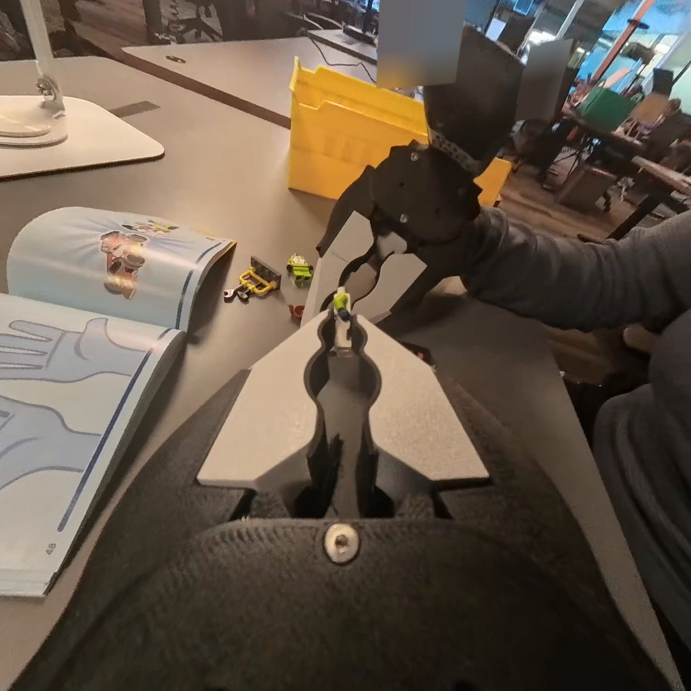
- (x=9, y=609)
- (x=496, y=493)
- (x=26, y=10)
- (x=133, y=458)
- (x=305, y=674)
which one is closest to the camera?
(x=305, y=674)

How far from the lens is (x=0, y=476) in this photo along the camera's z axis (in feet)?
0.404

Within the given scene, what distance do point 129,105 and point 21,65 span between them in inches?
5.61

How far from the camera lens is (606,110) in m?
3.226

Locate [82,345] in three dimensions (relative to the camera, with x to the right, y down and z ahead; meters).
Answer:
(-0.143, 0.000, 0.158)

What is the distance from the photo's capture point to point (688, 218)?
27.2cm

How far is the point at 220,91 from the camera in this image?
0.525 meters

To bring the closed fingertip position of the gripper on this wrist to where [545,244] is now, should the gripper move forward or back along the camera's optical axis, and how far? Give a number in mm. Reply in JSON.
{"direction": "forward", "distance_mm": 151}

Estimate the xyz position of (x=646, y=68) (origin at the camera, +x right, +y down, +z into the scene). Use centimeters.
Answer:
(410.5, -377.6, 394.8)

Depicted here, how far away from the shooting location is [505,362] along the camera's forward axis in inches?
11.04

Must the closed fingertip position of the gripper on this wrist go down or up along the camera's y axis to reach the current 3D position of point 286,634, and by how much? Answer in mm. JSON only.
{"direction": "down", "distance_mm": 55}

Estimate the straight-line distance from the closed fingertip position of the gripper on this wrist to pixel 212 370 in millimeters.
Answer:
100

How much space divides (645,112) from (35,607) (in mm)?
5462

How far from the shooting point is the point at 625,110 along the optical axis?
3165 mm

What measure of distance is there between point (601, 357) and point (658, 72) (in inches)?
153.13

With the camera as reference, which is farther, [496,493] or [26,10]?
[26,10]

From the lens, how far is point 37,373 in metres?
0.145

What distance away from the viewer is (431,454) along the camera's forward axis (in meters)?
0.069

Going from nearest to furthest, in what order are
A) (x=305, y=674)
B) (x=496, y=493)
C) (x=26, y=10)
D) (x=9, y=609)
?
(x=305, y=674), (x=496, y=493), (x=9, y=609), (x=26, y=10)

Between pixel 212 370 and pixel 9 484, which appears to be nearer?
pixel 9 484

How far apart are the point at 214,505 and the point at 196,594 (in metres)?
0.016

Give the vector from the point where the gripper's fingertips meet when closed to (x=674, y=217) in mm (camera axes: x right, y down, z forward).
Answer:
(321, -110, 131)

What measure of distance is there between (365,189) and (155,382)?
183mm

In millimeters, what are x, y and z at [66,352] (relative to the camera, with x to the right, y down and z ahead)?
(-148, 4, 154)

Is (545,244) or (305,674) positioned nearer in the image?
(305,674)

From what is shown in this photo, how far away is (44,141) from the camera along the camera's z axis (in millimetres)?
283

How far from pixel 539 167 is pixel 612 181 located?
96.9cm
